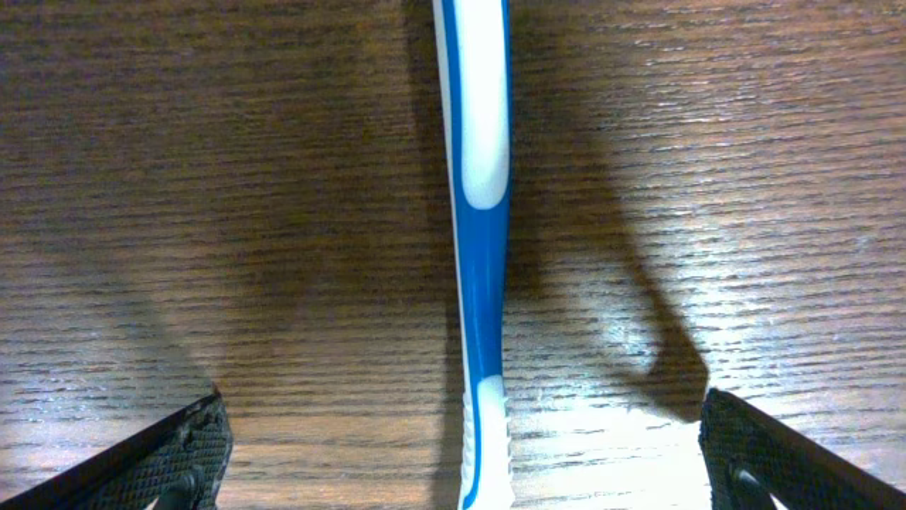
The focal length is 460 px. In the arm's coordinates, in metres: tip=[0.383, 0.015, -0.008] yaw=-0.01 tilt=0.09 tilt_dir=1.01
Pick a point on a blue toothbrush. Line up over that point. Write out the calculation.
Blue toothbrush: at (476, 255)
Going straight down, the gripper lands at: (447, 410)
Offset right in the picture ≈ 0.005 m
Offset up in the picture ≈ 0.039 m
Picture right, in the arm's axes = (cos(yaw), sin(yaw)) = (cos(-0.01), sin(-0.01)) = (1.000, -0.010)
Picture up, in the arm's axes = (-sin(yaw), cos(yaw)) = (0.010, 1.000)
Move = offset right · picture right + offset up · picture up = 0.005 · (1.000, -0.010) + 0.039 · (0.010, 1.000) = (0.005, 0.039) m
New position = tip + move = (0.383, 0.015) + (0.005, 0.039) = (0.388, 0.054) m
Distance to move = √(0.005² + 0.039²) = 0.039 m
Lined up already (within 0.02 m)? 0.039 ≥ 0.02, so no
